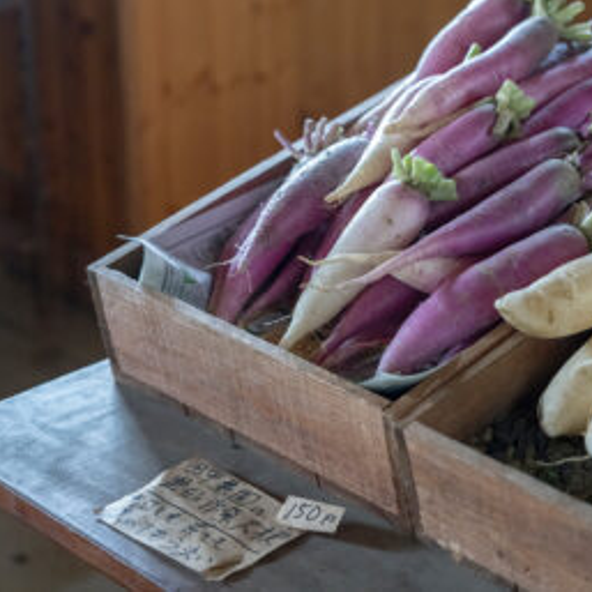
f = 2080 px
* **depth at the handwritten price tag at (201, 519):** 1.79 m
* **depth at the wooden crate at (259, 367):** 1.82 m
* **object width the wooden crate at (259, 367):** 0.34 m
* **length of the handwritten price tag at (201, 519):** 0.17 m
